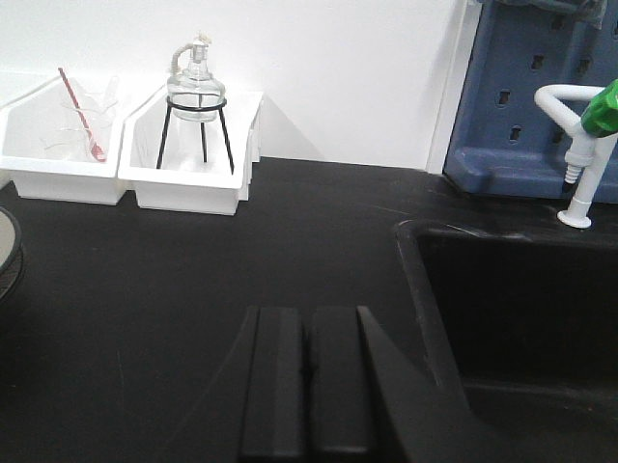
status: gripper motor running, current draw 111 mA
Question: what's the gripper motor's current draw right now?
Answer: the gripper motor is drawing 111 mA.

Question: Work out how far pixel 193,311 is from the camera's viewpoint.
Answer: About 0.479 m from the camera.

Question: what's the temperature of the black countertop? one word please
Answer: unknown

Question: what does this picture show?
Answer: a black lab-style bench with a sink on the right, white trays at the back with a clear glass vessel on a black tripod stand, and a white tap with a green handle.

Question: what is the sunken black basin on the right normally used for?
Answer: it's a sink, normally used for washing things and draining away water.

